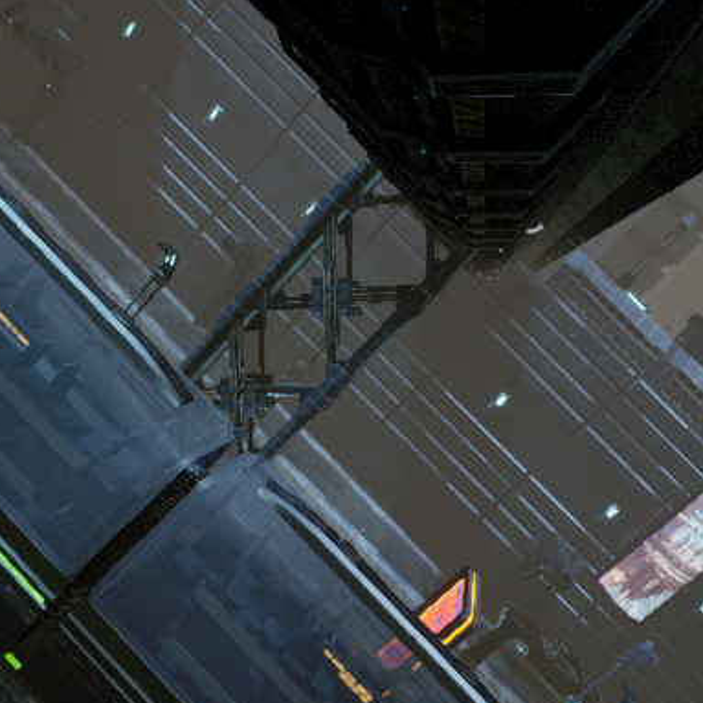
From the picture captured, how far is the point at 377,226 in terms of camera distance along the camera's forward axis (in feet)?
83.1

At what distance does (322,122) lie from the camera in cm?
2552

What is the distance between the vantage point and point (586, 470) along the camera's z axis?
24.4 metres

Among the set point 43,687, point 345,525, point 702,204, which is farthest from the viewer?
point 702,204

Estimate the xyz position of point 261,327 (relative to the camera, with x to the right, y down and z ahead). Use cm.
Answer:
(-204, -54, 1372)

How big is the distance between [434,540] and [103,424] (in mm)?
18612

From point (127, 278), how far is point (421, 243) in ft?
41.2

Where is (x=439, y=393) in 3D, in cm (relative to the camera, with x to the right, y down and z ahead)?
(389, 186, 2531)

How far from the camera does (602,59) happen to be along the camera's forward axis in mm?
2544

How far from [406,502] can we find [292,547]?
8.63m

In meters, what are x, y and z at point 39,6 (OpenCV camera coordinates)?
(-14.22, -15.80, 28.13)

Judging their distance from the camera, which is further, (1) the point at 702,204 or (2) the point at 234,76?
(1) the point at 702,204

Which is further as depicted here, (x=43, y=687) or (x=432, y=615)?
(x=432, y=615)

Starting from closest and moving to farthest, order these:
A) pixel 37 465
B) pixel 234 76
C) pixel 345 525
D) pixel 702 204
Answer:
pixel 37 465
pixel 345 525
pixel 234 76
pixel 702 204

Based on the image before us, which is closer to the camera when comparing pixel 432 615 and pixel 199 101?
pixel 432 615

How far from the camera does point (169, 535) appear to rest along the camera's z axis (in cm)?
1052

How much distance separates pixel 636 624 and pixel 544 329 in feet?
42.2

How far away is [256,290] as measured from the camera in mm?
12515

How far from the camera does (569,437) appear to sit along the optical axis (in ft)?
80.4

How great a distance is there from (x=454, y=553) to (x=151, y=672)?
1893 cm

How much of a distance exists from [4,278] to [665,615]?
2653 cm

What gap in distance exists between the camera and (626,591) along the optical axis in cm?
2417

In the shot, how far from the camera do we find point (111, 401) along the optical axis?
1115 centimetres
